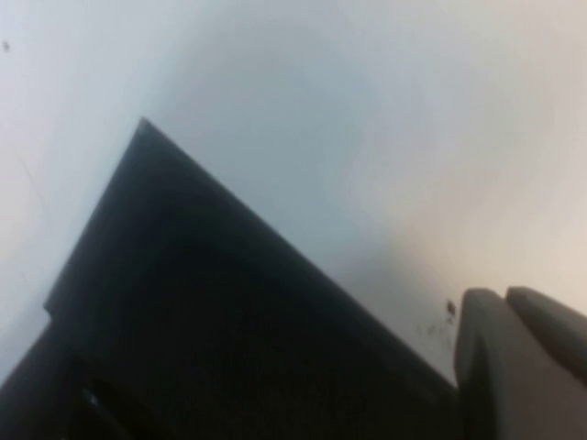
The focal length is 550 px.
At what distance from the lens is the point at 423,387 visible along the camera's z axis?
0.163 m

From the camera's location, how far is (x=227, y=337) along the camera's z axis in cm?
16.5

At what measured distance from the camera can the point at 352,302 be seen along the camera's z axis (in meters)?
0.173

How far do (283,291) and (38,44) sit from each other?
13.1cm

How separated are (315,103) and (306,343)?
0.079 metres

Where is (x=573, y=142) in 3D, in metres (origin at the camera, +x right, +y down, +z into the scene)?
(0.088, -0.026, 0.170)

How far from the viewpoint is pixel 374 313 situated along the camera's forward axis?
0.178 metres

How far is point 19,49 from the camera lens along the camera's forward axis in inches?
8.16

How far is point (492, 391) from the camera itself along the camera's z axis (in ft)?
0.263

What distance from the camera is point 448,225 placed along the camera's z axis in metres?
0.175

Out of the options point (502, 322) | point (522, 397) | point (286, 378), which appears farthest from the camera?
point (286, 378)

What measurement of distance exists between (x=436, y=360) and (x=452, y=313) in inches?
0.63

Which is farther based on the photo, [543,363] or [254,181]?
[254,181]

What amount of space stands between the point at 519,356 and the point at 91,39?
0.180m

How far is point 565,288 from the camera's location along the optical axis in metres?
0.168

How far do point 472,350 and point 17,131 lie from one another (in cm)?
17.7

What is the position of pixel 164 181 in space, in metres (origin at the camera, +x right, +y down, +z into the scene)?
(-0.040, -0.015, 0.182)

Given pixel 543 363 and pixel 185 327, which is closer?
pixel 543 363

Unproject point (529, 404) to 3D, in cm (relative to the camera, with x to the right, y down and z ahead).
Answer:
(3.2, 2.3, 7.3)

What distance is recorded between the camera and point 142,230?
0.179m

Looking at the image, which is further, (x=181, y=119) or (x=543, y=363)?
(x=181, y=119)

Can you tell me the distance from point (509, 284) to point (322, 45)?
0.098 meters

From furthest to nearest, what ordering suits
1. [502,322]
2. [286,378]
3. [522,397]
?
1. [286,378]
2. [502,322]
3. [522,397]
